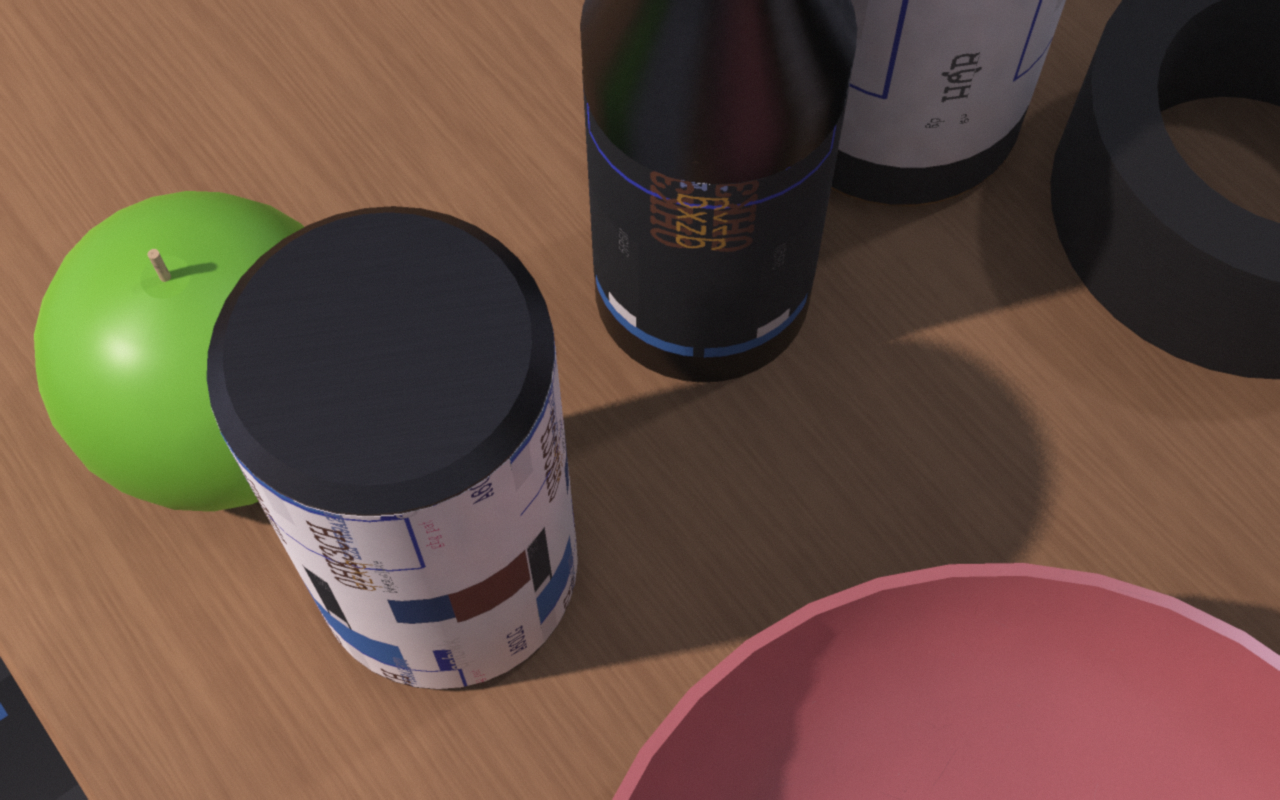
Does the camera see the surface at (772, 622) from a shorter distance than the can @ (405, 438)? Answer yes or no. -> No.
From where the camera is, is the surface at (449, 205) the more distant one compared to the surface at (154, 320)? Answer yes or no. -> Yes.
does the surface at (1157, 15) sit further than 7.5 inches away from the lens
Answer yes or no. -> Yes.
